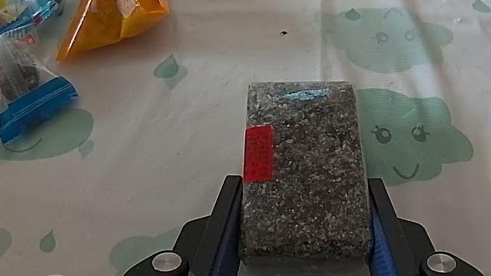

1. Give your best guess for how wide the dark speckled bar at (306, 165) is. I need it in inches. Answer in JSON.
{"estimate_in": 1.4}
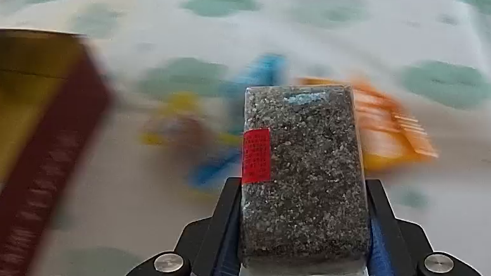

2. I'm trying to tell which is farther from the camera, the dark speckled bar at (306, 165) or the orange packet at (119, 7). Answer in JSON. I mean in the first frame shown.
{"estimate": "orange packet"}
